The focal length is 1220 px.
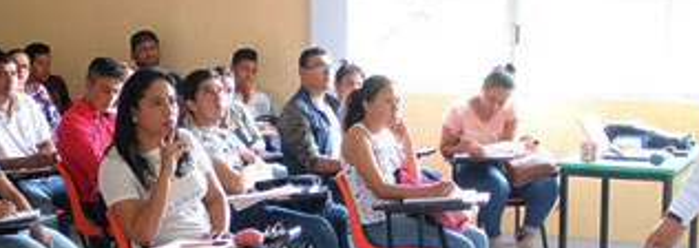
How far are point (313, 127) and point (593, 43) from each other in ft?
6.85

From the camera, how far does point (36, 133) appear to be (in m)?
6.30

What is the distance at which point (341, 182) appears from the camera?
184 inches

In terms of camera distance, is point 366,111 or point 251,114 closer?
point 366,111

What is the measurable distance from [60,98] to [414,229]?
13.1 feet

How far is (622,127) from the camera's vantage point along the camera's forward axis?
6.39m

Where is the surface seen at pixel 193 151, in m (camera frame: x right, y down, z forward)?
(-0.53, 0.09, 4.11)

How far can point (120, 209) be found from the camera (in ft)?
12.3

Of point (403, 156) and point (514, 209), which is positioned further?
point (514, 209)

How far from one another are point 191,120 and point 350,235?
0.84 metres

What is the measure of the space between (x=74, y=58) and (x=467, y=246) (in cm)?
449

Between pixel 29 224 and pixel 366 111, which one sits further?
pixel 366 111

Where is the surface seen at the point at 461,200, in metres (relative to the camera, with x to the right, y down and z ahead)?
(0.41, 0.28, 4.46)

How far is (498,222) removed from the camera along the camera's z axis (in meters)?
6.19

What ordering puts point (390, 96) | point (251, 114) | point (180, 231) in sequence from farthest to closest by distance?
1. point (251, 114)
2. point (390, 96)
3. point (180, 231)

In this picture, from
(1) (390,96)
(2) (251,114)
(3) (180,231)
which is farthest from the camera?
(2) (251,114)

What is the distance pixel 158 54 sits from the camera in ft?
26.0

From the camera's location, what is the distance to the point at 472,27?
293 inches

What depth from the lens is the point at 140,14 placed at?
8126 mm

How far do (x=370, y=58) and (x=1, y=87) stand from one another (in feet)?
8.23

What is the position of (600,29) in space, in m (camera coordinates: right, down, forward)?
(1.44, -0.54, 7.13)

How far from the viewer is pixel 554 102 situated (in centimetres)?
700

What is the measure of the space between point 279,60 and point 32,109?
74.2 inches
